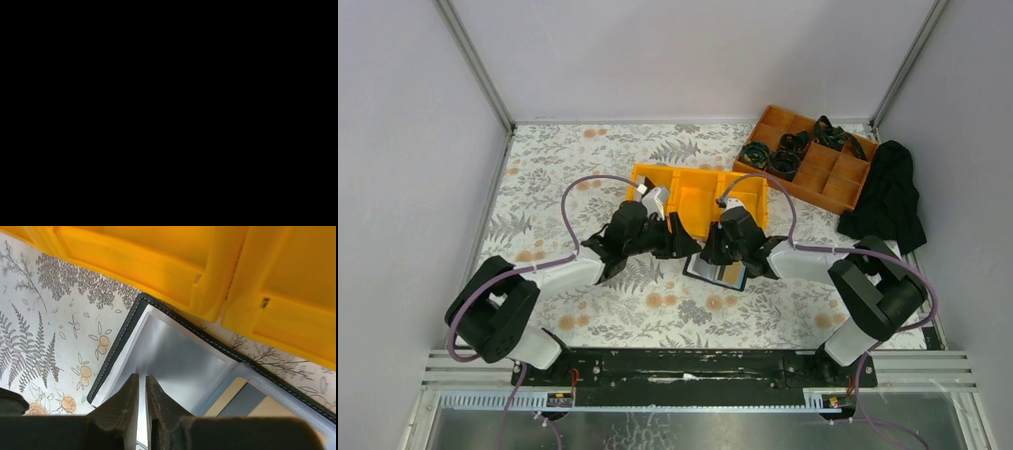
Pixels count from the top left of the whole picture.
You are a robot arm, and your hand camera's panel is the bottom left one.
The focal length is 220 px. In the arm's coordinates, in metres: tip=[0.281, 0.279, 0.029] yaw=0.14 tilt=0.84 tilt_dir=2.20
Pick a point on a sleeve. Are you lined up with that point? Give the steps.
Sleeve: at (170, 350)
Going straight down, the gripper lands at: (156, 371)
Gap right in the image ≈ 0.013 m
Gap up in the image ≈ 0.018 m
Image right, in the arm's axes = (cos(yaw), sin(yaw)) = (cos(0.14), sin(0.14)) = (0.990, 0.140)
Image up, in the arm's axes = (-sin(yaw), cos(yaw)) = (-0.140, 0.990)
Move = gap right × image right + gap up × image up = 0.013 × (0.990, 0.140) + 0.018 × (-0.140, 0.990) = (0.010, 0.020) m
Goal = tip + move = (0.281, 0.279) + (0.010, 0.020) = (0.291, 0.299) m
Length of the move = √(0.010² + 0.020²) = 0.022 m
Lined up (within 0.02 m)? 0.022 ≥ 0.02, so no
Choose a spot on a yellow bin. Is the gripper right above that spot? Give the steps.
Yellow bin: at (139, 257)
Going straight down, the gripper lands at: (156, 371)
Gap right in the image ≈ 0.011 m (measured parallel to the ground, though from here the point appears left of the landing spot)
Gap up in the image ≈ 0.072 m
Image right, in the arm's axes = (cos(yaw), sin(yaw)) = (cos(0.14), sin(0.14)) = (0.990, 0.140)
Image up, in the arm's axes = (-sin(yaw), cos(yaw)) = (-0.140, 0.990)
Move = gap right × image right + gap up × image up = 0.011 × (0.990, 0.140) + 0.072 × (-0.140, 0.990) = (0.001, 0.073) m
Goal = tip + move = (0.281, 0.279) + (0.001, 0.073) = (0.282, 0.352) m
Length of the move = √(0.001² + 0.073²) = 0.073 m
Lined up (within 0.02 m)? 0.073 ≥ 0.02, so no
